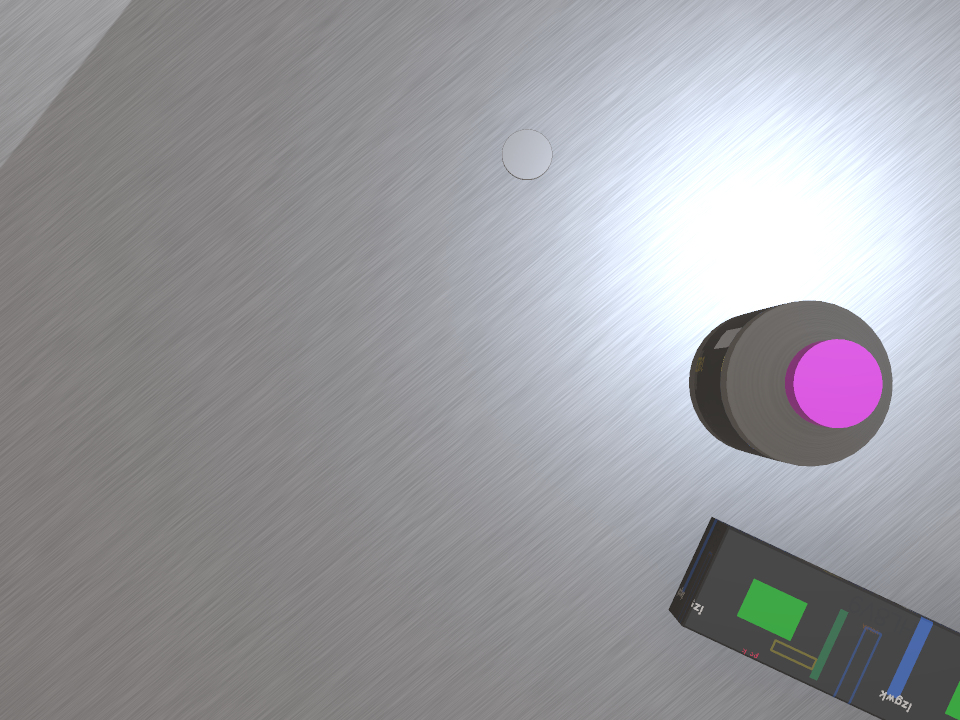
Seen from the camera, of the coin at (527, 154) and the bottle at (793, 383) the further one is the coin.
In camera coordinates, the spot at (769, 665) has a depth of 53.6 centimeters.
Relative to the camera, the spot at (17, 89) sits at a depth of 58.0 centimeters.
The camera sees the spot at (24, 567) at a depth of 57.7 centimeters.
The direct distance between the spot at (895, 362) and the coin at (527, 154) works out to 18.3 centimeters.
The camera's distance to the spot at (776, 602) comes out to 53.7 centimeters.
